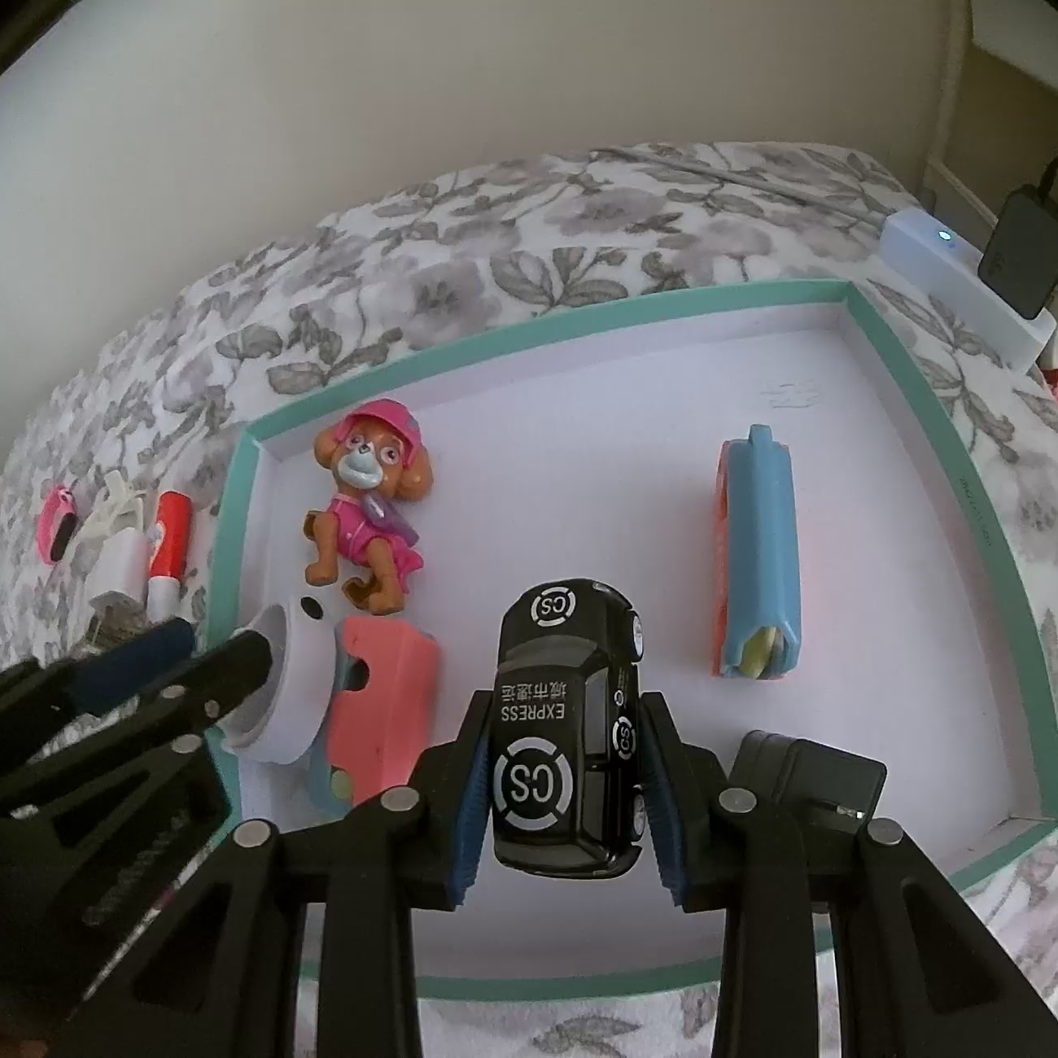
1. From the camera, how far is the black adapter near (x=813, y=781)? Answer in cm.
~9.2cm
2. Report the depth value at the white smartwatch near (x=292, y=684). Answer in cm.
~13.7cm
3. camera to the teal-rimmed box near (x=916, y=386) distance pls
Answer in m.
~0.149m
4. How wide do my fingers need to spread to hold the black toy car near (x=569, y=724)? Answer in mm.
~31mm
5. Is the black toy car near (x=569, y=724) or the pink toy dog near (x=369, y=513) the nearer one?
The black toy car
